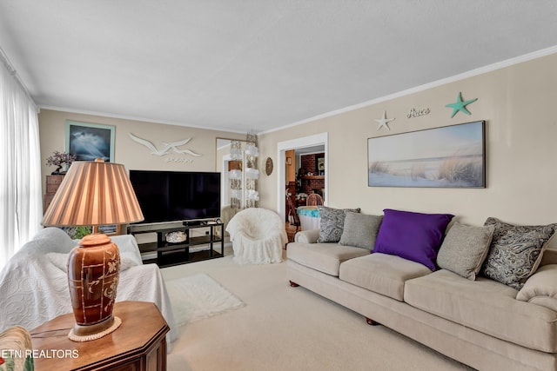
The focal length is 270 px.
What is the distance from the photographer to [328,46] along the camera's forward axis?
7.00 ft

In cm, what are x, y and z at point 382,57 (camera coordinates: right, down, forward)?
(91, -113, 233)

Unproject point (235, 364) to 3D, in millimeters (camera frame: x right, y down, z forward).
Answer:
(-308, 1280, 1893)

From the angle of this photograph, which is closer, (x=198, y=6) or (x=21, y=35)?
(x=198, y=6)

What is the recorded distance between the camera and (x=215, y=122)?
189 inches

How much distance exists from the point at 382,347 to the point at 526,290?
3.47 feet

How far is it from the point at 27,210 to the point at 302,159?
7827mm

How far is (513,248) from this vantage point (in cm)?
199

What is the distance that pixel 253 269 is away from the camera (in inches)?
155

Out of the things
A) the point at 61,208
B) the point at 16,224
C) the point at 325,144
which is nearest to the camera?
the point at 61,208

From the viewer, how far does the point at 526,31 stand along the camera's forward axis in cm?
193

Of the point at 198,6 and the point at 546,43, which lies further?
the point at 546,43

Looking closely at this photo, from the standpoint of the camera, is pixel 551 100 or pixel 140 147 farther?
pixel 140 147

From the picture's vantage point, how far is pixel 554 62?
7.13ft

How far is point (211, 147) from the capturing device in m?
5.11

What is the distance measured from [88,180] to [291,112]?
3.28 meters

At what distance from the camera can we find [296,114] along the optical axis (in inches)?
166

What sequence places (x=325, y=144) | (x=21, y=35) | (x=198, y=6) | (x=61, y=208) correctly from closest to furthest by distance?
(x=61, y=208), (x=198, y=6), (x=21, y=35), (x=325, y=144)

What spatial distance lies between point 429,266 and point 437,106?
1700mm

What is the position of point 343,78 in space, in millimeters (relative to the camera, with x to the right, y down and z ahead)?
(682, -1125, 2787)

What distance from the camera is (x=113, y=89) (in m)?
3.07

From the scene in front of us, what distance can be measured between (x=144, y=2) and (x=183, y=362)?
2.42 m

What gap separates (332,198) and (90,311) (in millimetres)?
3356
